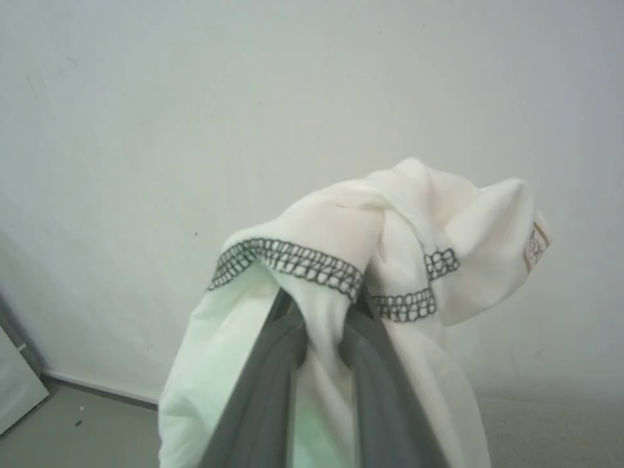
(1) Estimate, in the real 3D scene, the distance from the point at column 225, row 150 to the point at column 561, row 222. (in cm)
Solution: distance from the point at column 225, row 150 to the point at column 561, row 222 is roughly 48.6 cm
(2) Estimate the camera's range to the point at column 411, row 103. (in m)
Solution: The depth of the point at column 411, row 103 is 0.379 m.
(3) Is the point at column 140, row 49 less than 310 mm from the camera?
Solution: Nope
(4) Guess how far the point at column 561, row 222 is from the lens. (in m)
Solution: The point at column 561, row 222 appears at a camera distance of 0.359 m.
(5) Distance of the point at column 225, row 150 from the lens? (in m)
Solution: The camera sees the point at column 225, row 150 at a depth of 0.533 m.
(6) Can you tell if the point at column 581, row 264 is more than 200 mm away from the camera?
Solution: Yep
